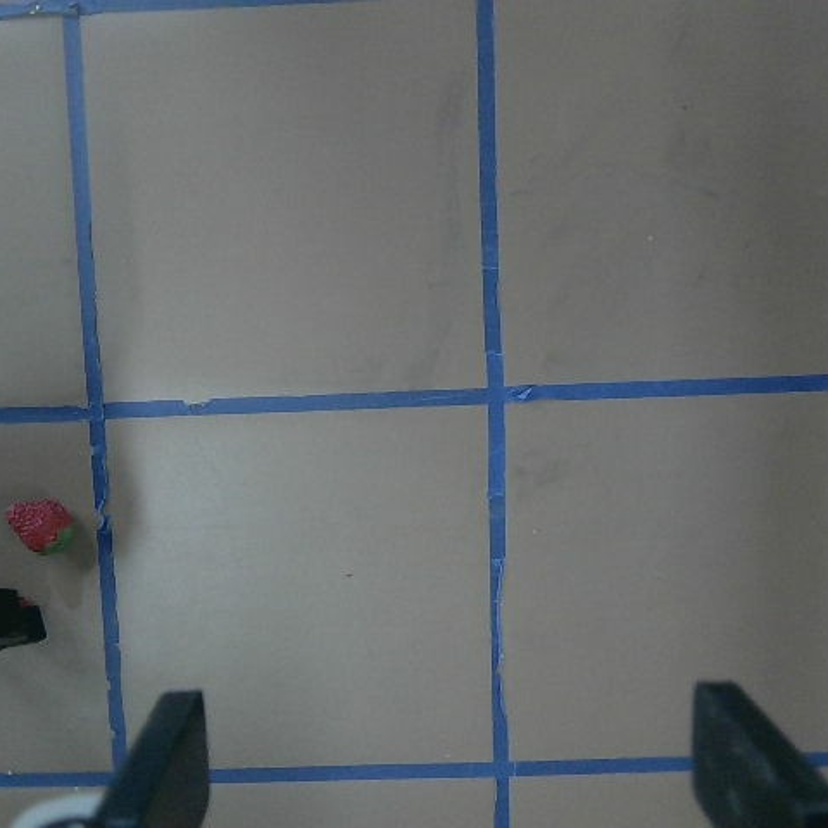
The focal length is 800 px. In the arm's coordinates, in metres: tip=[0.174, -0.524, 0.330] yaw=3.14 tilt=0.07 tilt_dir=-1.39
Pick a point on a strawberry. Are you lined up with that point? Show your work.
Strawberry: at (42, 525)
Going straight down, the gripper lands at: (417, 492)
Gap right in the picture ≈ -0.220 m
Gap up in the picture ≈ -0.010 m
Picture right, in the arm's axes = (cos(yaw), sin(yaw)) = (cos(3.14), sin(3.14)) = (-1.000, 0.002)
Picture up, in the arm's axes = (-sin(yaw), cos(yaw)) = (-0.002, -1.000)
Move = gap right × picture right + gap up × picture up = -0.220 × (-1.000, 0.002) + (-0.010) × (-0.002, -1.000) = (0.220, 0.010) m
New position = tip + move = (0.174, -0.524) + (0.220, 0.010) = (0.394, -0.514) m
Distance to move = √(0.220² + 0.010²) = 0.220 m
Lined up (within 0.02 m)? 0.220 ≥ 0.02, so no
